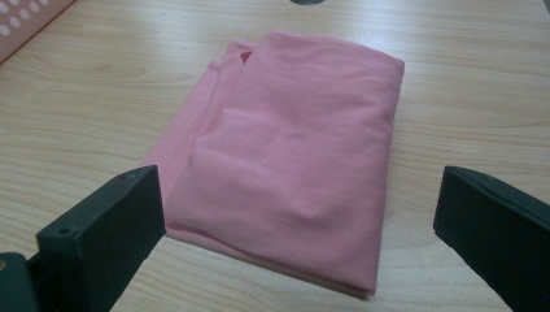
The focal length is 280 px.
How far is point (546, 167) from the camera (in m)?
0.191
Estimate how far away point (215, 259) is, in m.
0.171
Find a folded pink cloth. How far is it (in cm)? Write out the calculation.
Location: (292, 156)
Endpoints: (247, 262), (319, 36)
Apparent size = sqrt((319 - 247)^2 + (262 - 36)^2) = 237 px
Actual size ≈ 17.1 cm
Depth = focal length * actual size / apparent size = 280 * 17.1 / 237 = 20.2 cm
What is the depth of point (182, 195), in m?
0.169
